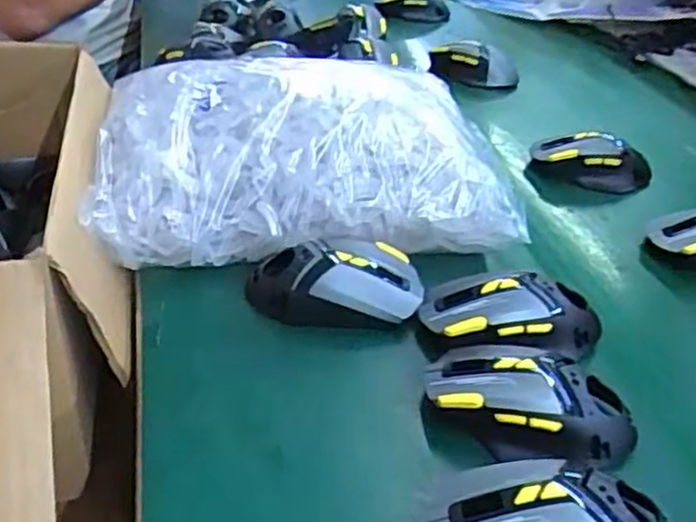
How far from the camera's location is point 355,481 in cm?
38.0

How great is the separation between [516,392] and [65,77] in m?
0.509

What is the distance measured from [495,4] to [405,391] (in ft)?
2.923

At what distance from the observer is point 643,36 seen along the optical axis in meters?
1.017

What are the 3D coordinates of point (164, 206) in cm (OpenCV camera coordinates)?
(-12.9, -3.9, 49.9)

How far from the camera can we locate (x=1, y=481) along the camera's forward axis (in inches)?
14.11

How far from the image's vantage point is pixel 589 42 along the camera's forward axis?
1020 mm

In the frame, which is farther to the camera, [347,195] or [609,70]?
[609,70]

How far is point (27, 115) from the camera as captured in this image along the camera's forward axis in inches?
26.47

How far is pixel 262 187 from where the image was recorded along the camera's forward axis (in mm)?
509

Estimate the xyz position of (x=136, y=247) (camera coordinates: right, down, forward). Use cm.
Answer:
(-14.7, -1.0, 49.3)

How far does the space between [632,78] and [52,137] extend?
0.715 meters

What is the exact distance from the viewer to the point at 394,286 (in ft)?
1.558

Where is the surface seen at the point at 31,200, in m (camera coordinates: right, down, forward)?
(-0.310, -0.059, 0.695)

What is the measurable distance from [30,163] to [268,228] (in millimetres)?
316

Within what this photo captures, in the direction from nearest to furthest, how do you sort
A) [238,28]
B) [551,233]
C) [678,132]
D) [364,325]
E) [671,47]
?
[364,325] → [551,233] → [678,132] → [238,28] → [671,47]

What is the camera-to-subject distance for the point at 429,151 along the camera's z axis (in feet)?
1.737

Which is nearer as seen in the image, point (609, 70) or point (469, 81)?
point (469, 81)

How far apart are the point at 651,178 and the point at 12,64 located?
616 millimetres

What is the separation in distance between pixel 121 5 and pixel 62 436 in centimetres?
83.8

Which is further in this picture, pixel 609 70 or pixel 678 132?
pixel 609 70

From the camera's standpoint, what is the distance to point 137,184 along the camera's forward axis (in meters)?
0.498

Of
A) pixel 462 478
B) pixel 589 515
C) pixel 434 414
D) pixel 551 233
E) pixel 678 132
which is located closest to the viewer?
pixel 589 515
